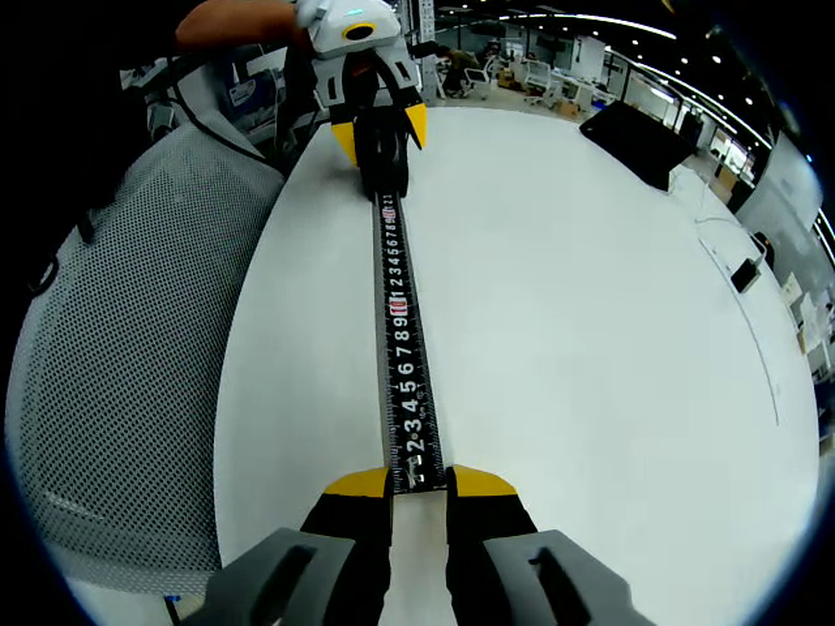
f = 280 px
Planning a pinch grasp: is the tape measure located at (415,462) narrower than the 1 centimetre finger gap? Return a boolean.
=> False
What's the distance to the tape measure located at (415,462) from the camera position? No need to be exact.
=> 12 centimetres
